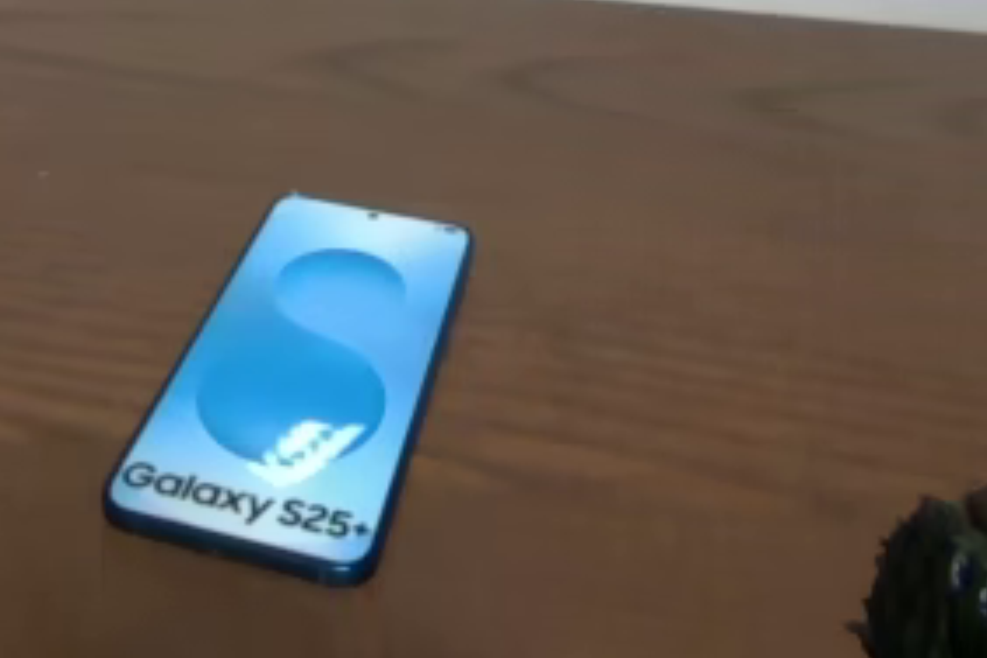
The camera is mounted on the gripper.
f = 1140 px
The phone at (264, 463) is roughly 2.9in across.
